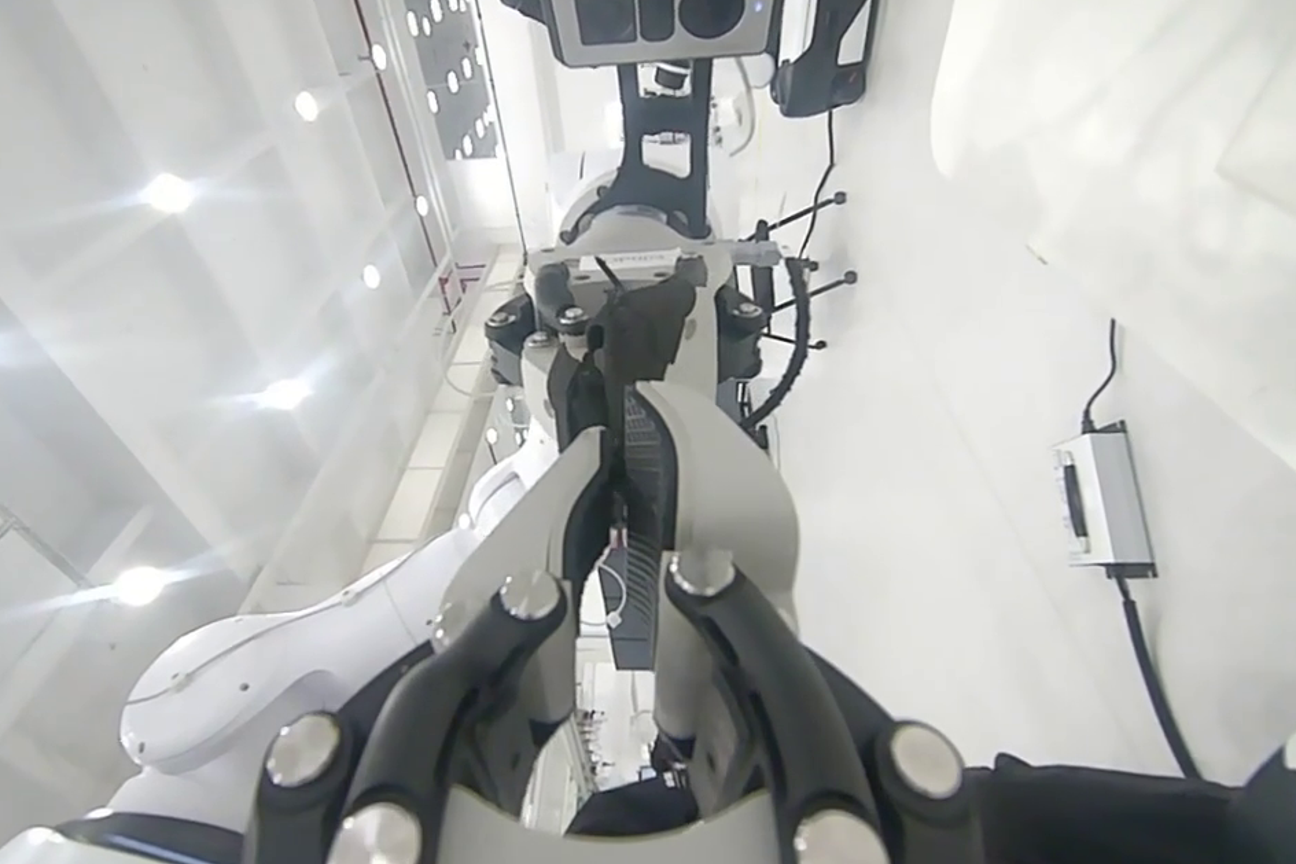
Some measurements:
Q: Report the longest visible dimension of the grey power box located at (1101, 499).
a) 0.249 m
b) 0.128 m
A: a
